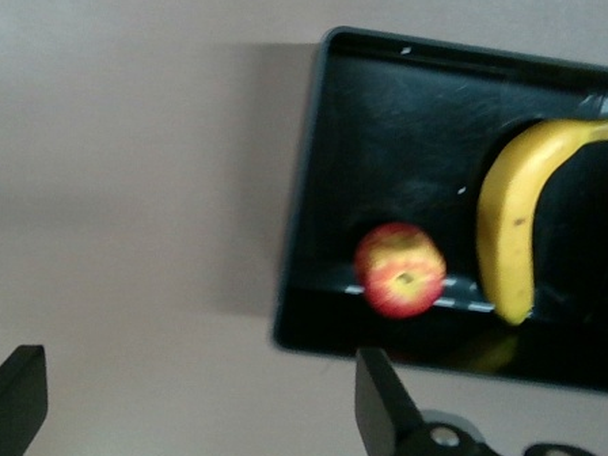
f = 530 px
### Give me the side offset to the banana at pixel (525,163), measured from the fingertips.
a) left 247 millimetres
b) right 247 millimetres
b)

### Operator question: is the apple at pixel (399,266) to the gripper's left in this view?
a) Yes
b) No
b)

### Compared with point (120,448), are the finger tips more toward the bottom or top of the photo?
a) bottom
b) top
b)

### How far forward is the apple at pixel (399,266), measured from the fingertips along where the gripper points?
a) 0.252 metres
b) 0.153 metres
a)

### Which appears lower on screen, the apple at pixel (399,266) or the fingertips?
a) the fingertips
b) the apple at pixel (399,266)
a)

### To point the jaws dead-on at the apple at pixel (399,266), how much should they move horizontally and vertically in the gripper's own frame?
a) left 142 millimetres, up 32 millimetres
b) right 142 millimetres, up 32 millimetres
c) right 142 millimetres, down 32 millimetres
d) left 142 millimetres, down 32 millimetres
c)

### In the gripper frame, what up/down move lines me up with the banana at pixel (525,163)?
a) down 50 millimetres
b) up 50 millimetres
b)

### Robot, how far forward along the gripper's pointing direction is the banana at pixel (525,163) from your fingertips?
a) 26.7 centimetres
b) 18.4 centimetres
a)

